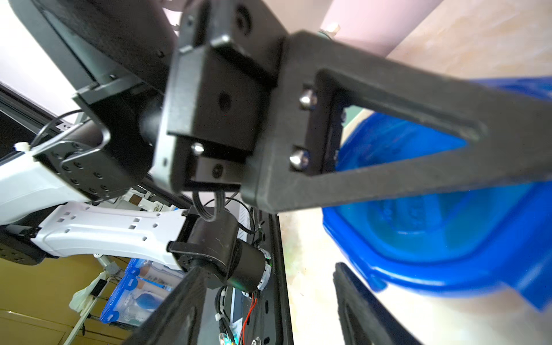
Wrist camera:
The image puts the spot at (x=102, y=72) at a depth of 11.4 cm.
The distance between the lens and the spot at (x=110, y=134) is 13.6 cm.
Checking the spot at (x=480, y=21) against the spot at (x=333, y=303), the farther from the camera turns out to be the spot at (x=480, y=21).
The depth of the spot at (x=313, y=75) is 7.1 cm.
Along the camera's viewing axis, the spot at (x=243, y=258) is 28.5 cm out.
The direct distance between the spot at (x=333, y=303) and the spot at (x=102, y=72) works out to 28.2 cm.
